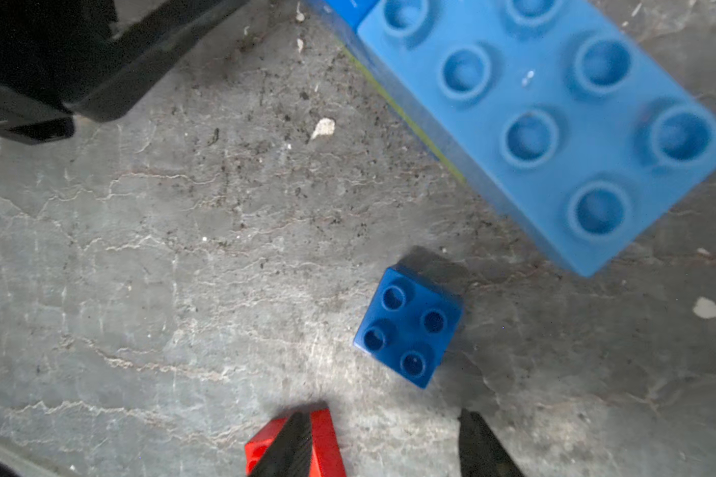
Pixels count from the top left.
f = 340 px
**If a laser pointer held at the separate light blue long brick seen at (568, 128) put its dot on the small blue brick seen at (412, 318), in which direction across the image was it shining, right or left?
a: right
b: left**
b: left

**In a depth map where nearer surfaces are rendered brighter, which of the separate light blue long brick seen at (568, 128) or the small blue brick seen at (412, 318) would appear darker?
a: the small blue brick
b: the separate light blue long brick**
a: the small blue brick

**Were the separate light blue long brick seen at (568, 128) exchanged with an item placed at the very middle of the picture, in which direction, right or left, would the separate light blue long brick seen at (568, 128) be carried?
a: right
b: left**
b: left

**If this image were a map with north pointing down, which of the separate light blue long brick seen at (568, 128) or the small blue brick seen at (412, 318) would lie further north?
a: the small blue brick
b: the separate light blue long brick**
a: the small blue brick

